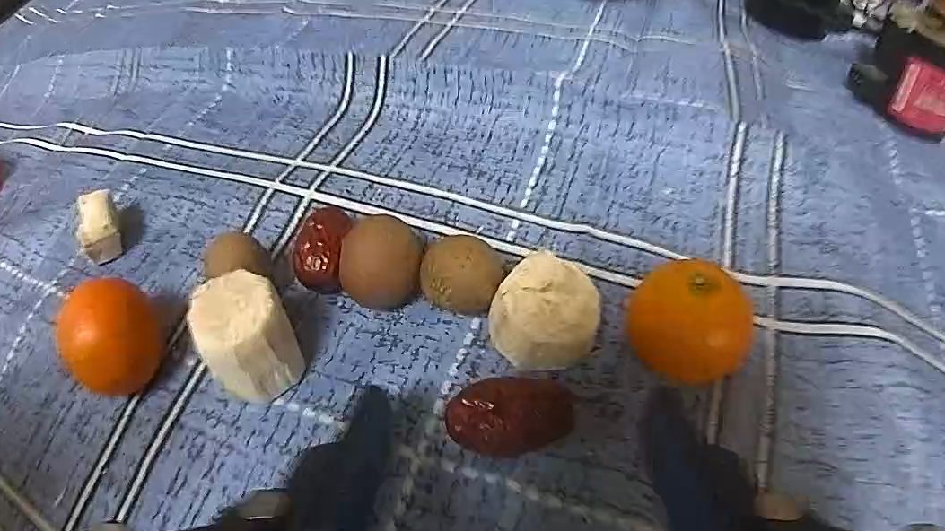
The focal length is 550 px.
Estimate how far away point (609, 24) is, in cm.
26.7
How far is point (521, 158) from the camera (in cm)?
19.8
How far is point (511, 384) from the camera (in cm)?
12.8
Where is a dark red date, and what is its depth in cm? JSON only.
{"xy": [511, 415], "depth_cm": 12.3}
